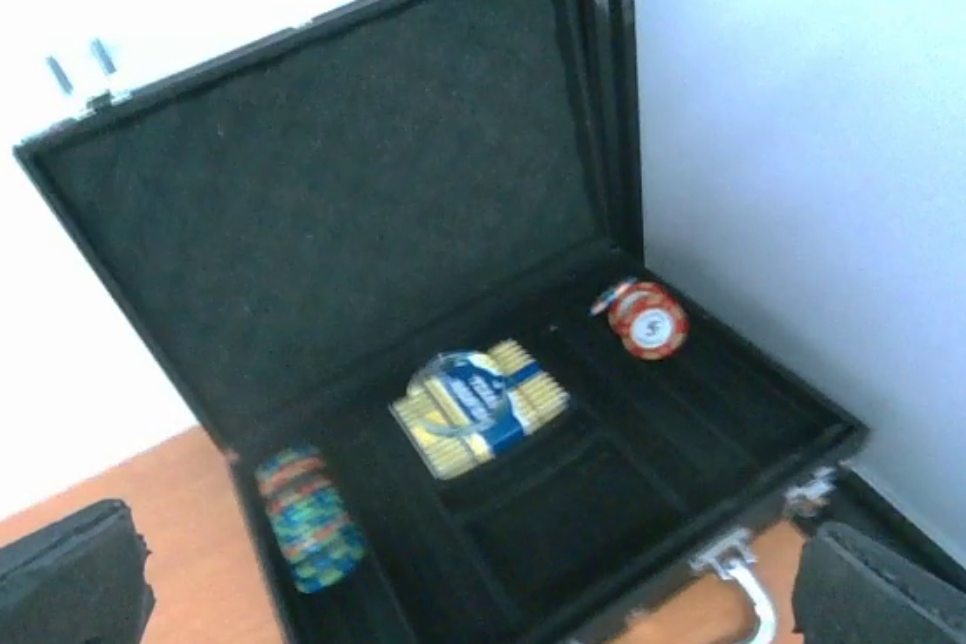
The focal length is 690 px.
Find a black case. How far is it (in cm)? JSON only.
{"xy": [400, 182], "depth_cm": 39.6}
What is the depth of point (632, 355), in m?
0.42
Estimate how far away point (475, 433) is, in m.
0.39
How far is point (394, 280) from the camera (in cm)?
42.4
